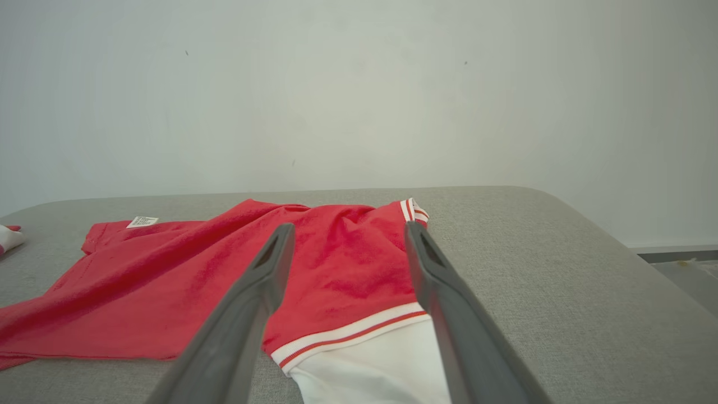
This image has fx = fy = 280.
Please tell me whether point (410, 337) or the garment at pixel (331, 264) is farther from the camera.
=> The garment at pixel (331, 264)
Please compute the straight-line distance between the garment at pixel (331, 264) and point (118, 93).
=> 672 mm
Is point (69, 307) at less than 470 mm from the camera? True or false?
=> True
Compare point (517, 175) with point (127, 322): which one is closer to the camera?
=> Point (127, 322)
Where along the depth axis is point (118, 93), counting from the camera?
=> 585 mm
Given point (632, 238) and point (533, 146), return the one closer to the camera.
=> Point (533, 146)
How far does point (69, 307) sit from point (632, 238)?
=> 1137 mm
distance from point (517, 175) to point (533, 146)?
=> 73 mm
